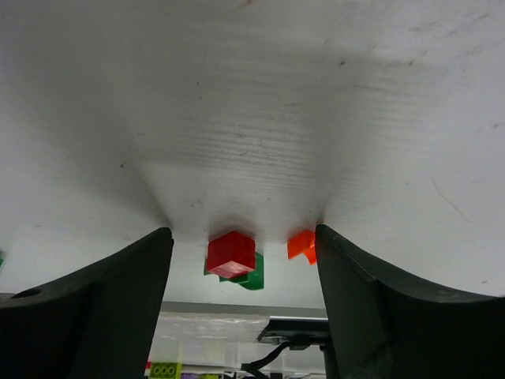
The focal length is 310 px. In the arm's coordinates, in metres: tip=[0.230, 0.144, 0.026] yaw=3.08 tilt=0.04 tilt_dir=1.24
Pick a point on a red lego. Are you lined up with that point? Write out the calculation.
Red lego: at (232, 252)
Where the gripper would land: (243, 225)
Error right in the picture ≈ -0.005 m
Error up in the picture ≈ -0.008 m
Picture right, in the arm's axes = (cos(yaw), sin(yaw)) = (cos(3.08), sin(3.08)) = (-0.998, 0.062)
Picture up, in the arm's axes = (-sin(yaw), cos(yaw)) = (-0.062, -0.998)
Move = error right · picture right + error up · picture up = -0.005 · (-0.998, 0.062) + (-0.008) · (-0.062, -0.998) = (0.005, 0.008) m
Target = tip + move = (0.230, 0.144) + (0.005, 0.008) = (0.235, 0.152) m
Length of the move = √(0.005² + 0.008²) = 0.009 m
Lined up (within 0.02 m)? 0.009 < 0.02, so yes
